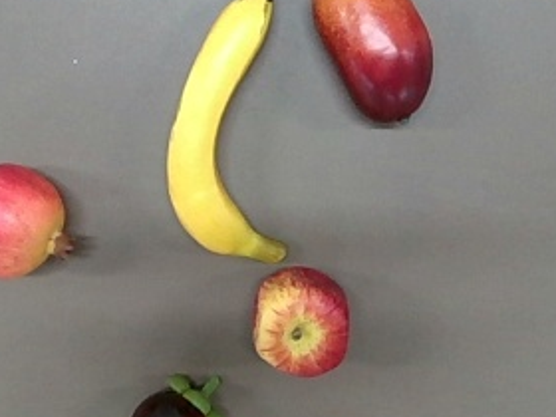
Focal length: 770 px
If a sideways scanning beam hits the banana after the apple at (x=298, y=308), is it travelling toward the left or right?

left

Is it untrue that the banana is not left of the apple?

yes

